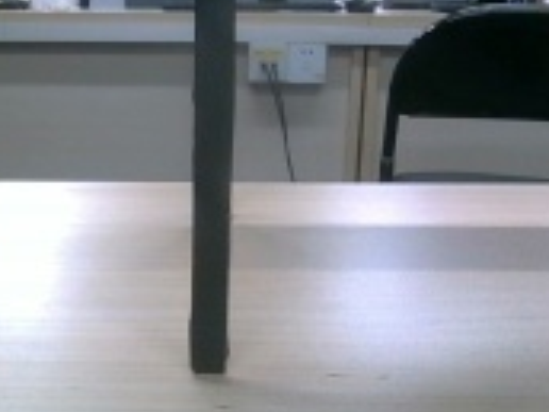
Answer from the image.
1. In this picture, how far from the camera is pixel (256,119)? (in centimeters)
146.0 cm
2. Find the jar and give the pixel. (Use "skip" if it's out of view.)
skip
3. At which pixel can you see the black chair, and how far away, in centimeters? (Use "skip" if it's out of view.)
(547,94), 101.1 cm
